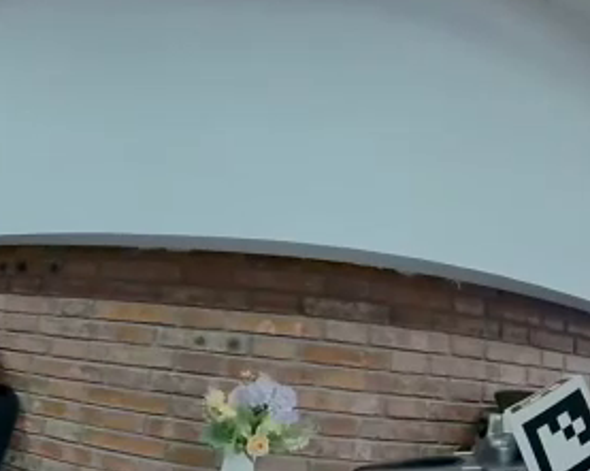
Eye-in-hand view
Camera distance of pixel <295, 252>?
78.9 centimeters.
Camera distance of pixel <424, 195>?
85.4 centimeters.
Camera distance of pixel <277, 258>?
85.7 centimeters.
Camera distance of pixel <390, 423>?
76.2 centimeters.
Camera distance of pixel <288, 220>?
75.3 centimeters.
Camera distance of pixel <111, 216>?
68.2 centimeters.
